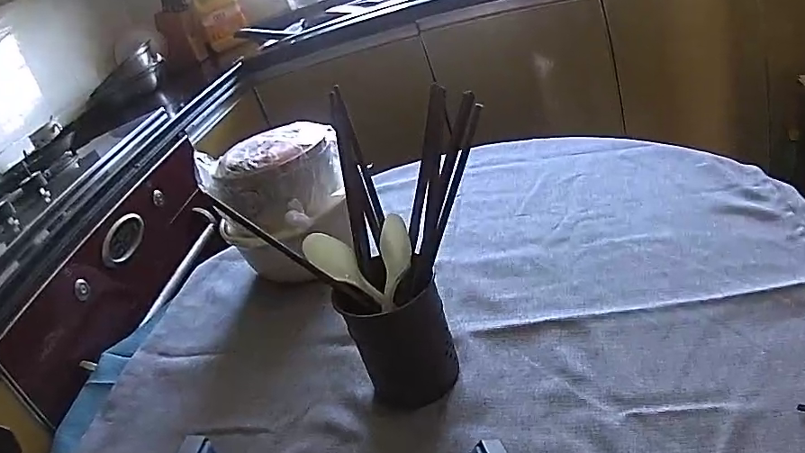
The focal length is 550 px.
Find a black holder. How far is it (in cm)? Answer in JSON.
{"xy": [409, 351], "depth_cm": 40.8}
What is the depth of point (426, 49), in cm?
114.9
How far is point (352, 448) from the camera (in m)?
0.431
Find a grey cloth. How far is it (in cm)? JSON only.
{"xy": [649, 306], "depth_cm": 42.5}
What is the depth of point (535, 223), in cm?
58.4
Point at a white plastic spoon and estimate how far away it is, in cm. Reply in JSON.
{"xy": [324, 249], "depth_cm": 42.9}
